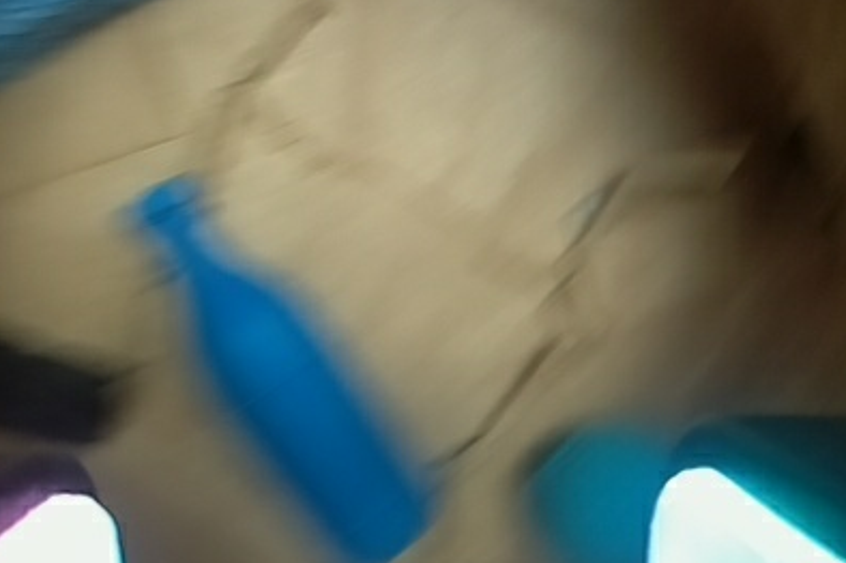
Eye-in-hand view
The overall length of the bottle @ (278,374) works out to 4.2 in.
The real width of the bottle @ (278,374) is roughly 1.1 in.
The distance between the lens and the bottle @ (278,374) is 6.7 in.
